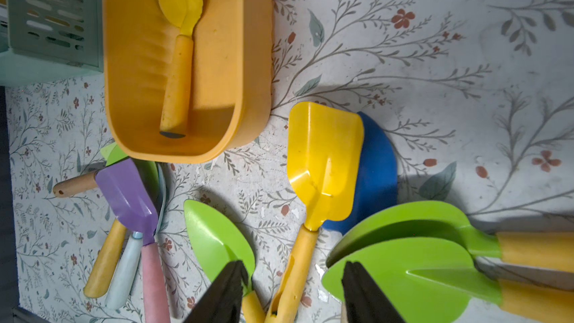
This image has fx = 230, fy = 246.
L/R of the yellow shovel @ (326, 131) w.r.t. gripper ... Right
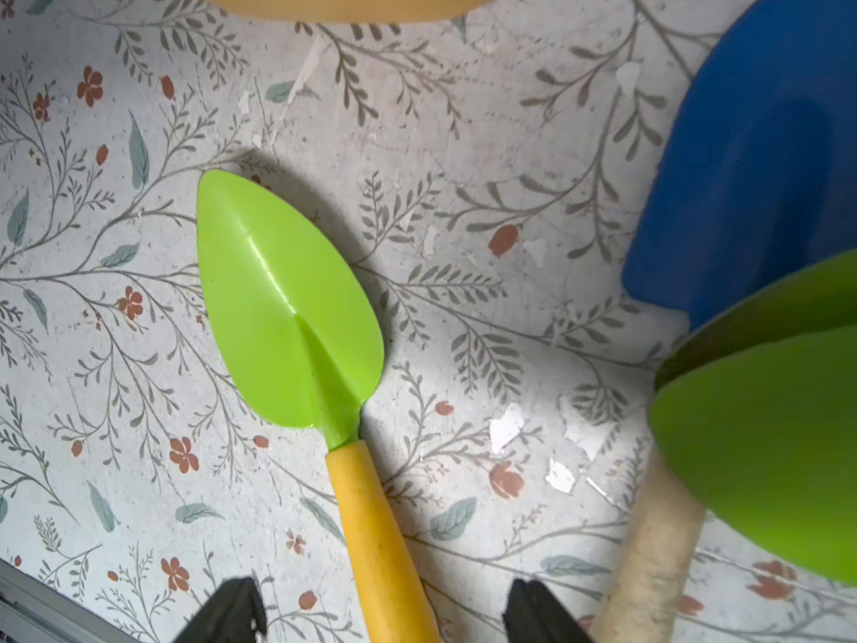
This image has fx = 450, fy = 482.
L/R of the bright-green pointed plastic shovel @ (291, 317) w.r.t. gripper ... Left
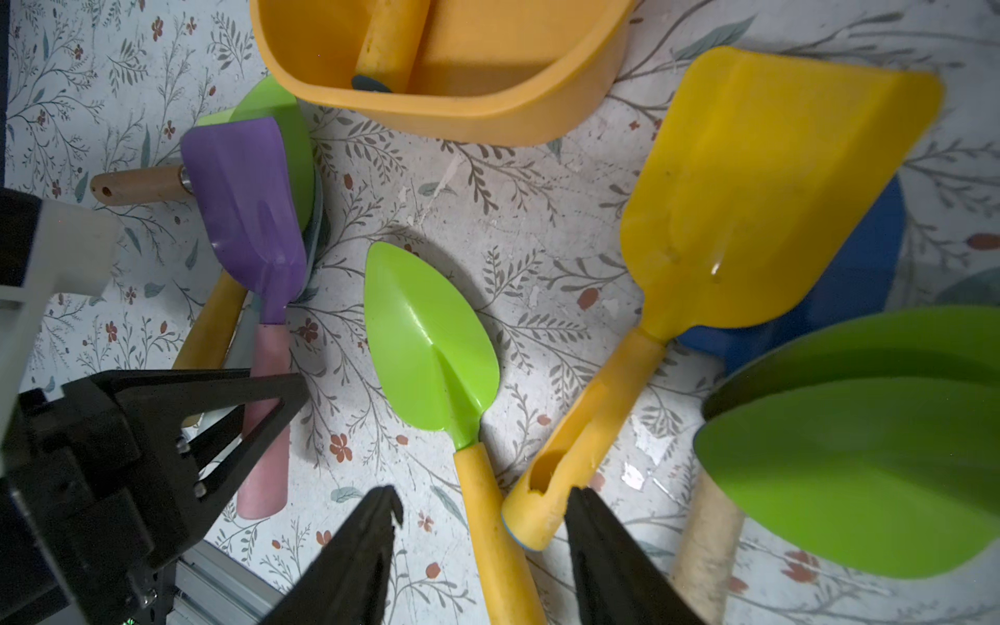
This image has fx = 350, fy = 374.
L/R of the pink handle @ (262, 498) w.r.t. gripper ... Left
